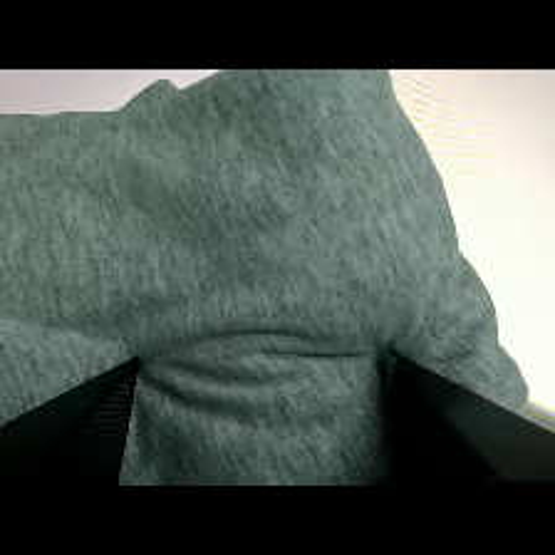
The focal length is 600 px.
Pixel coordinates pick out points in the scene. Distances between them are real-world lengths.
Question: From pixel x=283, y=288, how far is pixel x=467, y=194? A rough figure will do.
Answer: 10cm

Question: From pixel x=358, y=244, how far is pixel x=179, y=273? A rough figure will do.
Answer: 3cm

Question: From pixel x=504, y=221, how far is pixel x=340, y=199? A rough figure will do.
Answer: 9cm

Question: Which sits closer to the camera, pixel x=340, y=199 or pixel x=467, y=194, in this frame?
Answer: pixel x=340, y=199

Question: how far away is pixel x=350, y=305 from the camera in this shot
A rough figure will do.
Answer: 11cm

